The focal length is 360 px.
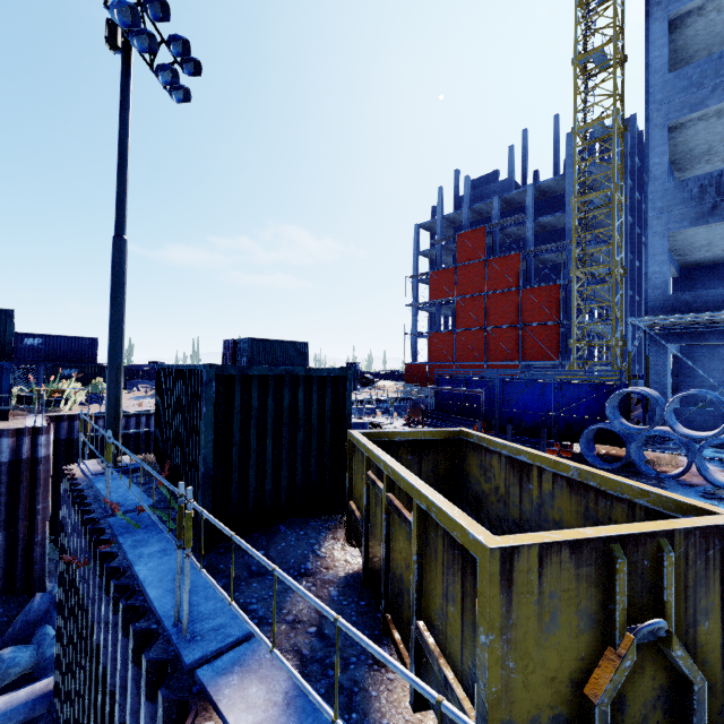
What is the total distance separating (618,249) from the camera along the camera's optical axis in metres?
34.2

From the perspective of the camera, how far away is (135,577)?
448cm

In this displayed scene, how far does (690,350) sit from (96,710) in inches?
982

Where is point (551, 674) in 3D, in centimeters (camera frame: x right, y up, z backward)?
(98, -162, -187)

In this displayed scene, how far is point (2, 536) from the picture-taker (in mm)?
13977

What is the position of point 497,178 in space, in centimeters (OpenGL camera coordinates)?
(1931, 2626, -5172)

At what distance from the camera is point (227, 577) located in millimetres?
4488

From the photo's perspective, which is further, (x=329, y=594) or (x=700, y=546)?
(x=329, y=594)

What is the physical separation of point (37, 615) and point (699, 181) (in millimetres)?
27889

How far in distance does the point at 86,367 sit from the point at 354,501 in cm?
3775

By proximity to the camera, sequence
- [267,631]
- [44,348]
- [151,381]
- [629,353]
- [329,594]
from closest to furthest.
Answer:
[267,631]
[329,594]
[629,353]
[44,348]
[151,381]

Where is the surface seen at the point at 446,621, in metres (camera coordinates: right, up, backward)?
(0.55, -1.70, -2.37)

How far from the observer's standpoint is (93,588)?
531cm

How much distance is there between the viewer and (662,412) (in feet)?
30.8

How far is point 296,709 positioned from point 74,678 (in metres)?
6.54

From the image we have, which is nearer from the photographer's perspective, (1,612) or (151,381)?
(1,612)

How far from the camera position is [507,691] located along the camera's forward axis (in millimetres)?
1812

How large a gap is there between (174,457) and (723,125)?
21.6 m

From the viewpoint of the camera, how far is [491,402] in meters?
14.3

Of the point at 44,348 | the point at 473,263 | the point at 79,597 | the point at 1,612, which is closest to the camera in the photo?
the point at 79,597

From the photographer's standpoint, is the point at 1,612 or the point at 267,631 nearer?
the point at 267,631

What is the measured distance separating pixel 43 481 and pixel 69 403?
5.82 m

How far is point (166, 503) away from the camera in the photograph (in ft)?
22.2
